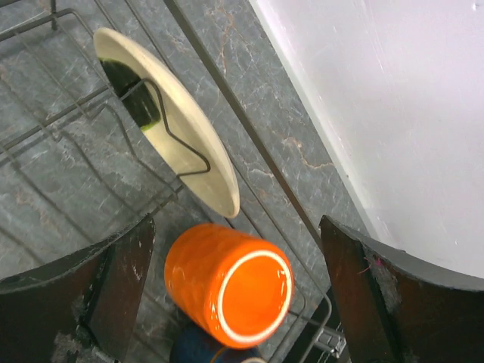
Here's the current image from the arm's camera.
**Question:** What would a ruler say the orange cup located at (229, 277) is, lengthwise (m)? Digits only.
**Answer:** 0.11

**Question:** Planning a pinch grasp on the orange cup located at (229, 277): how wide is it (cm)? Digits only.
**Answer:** 8

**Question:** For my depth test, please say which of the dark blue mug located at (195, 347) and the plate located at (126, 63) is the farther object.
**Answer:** dark blue mug

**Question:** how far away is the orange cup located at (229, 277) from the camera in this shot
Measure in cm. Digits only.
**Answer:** 21

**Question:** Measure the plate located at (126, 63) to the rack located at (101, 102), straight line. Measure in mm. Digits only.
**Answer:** 78

